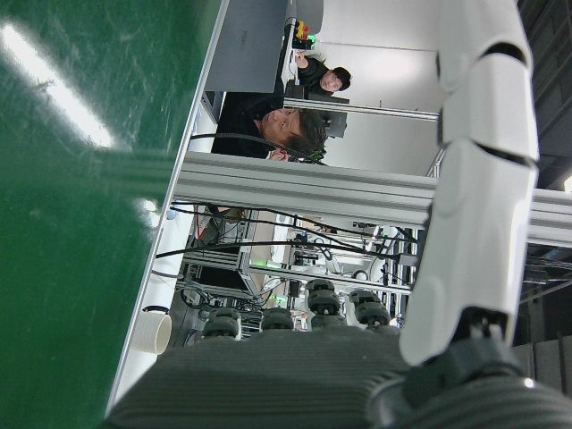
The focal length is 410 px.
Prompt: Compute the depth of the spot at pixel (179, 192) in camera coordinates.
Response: It's 53.1 cm away.

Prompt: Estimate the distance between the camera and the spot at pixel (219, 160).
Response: About 53.8 cm from the camera.

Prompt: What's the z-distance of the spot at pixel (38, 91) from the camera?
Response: The camera is 19.1 cm from the spot at pixel (38, 91).

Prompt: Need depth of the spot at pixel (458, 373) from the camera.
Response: I'd say 6.6 cm.

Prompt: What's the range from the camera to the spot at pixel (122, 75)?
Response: Maybe 26.4 cm.

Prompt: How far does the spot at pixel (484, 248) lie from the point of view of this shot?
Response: I'd estimate 6.9 cm.

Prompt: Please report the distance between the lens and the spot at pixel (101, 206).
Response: Somewhere near 25.7 cm.

